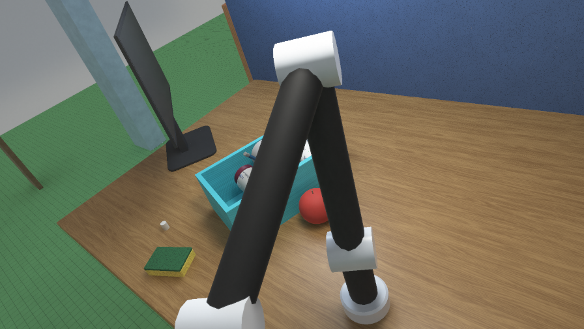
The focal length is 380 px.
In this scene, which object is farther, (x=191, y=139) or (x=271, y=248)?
(x=191, y=139)

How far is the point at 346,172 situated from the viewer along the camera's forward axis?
0.520 m

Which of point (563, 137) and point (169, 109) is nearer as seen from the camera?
point (563, 137)

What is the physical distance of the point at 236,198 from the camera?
1037 mm

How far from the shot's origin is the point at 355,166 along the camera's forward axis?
1.013 metres

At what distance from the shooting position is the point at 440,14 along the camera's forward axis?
3.280 feet

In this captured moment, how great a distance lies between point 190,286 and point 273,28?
3.187 ft

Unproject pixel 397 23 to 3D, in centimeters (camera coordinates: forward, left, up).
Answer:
(108.9, -30.2, 40.2)

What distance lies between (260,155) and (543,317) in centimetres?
52.3

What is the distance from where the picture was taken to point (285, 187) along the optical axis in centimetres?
41.3

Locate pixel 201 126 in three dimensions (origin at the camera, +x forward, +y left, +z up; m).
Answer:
(1.450, 0.345, 0.145)

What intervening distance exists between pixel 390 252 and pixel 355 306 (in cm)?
15.6

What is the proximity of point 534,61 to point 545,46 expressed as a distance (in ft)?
0.146

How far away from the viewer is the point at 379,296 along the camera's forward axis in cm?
66.0

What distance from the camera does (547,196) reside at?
2.535ft

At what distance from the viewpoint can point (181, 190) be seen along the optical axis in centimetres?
114.1

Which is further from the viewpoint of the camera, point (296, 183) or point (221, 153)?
point (221, 153)
